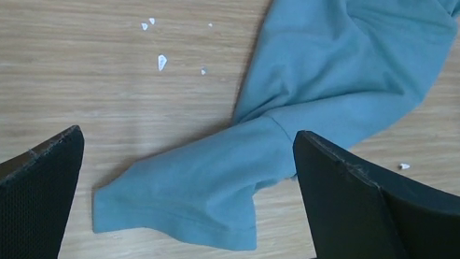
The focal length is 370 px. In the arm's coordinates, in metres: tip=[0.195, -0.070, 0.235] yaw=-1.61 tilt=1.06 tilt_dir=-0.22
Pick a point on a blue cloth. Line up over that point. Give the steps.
Blue cloth: pixel (359, 31)
Going straight down, the gripper lands at: (122, 141)
Error right in the picture ≈ 0.263 m
Error up in the picture ≈ 0.126 m
Picture right, in the arm's axes = (cos(yaw), sin(yaw)) = (cos(-1.61), sin(-1.61)) = (-0.039, -0.999)
Picture up, in the arm's axes = (-sin(yaw), cos(yaw)) = (0.999, -0.039)
Move = error right × picture right + error up × picture up = 0.263 × (-0.039, -0.999) + 0.126 × (0.999, -0.039) = (0.116, -0.268) m
New position = tip + move = (0.195, -0.070) + (0.116, -0.268) = (0.311, -0.338) m
Distance to move = √(0.116² + (-0.268)²) = 0.292 m
Lined up to begin with (within 0.02 m)? 0.292 ≥ 0.02, so no
